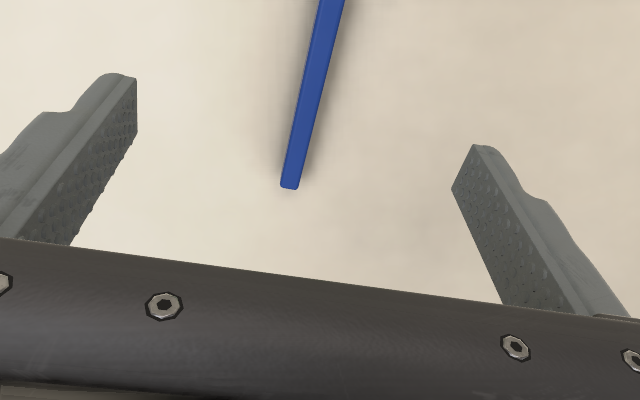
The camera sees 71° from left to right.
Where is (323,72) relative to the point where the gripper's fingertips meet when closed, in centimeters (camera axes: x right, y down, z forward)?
(0.5, -3.5, 4.4)

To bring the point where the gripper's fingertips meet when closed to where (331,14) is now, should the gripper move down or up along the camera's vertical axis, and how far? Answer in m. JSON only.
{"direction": "up", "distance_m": 0.053}

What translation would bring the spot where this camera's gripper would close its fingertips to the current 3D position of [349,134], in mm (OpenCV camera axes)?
(19, -13, 80)

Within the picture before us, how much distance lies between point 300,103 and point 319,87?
0.038 ft

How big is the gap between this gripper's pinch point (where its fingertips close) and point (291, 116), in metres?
0.077

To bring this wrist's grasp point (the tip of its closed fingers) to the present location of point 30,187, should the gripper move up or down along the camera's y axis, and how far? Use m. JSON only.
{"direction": "down", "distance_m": 0.018}

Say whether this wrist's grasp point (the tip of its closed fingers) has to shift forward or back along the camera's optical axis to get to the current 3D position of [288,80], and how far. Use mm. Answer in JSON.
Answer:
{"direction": "forward", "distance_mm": 62}

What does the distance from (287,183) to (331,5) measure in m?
0.091

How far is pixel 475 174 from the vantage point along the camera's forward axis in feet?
0.483

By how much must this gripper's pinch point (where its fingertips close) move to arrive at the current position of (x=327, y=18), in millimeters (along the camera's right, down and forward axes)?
(7, -52, 29)

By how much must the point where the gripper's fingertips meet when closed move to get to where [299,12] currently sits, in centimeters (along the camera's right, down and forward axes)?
(-0.5, -6.1, 4.4)

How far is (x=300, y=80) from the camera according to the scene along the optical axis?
0.700ft

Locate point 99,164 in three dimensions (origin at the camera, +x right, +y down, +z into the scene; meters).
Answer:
(-0.056, -0.009, 0.114)

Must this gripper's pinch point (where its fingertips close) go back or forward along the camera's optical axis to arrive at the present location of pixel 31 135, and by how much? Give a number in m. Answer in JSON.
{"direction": "back", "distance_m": 0.050}

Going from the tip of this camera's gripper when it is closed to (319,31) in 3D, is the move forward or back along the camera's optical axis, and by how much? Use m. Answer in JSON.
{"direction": "forward", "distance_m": 0.033}

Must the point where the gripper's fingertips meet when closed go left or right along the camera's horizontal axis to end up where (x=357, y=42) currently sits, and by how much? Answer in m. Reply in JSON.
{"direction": "right", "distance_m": 0.021}

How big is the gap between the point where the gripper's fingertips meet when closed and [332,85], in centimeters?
7.3

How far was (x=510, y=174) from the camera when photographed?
140 mm

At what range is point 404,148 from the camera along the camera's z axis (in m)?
0.237
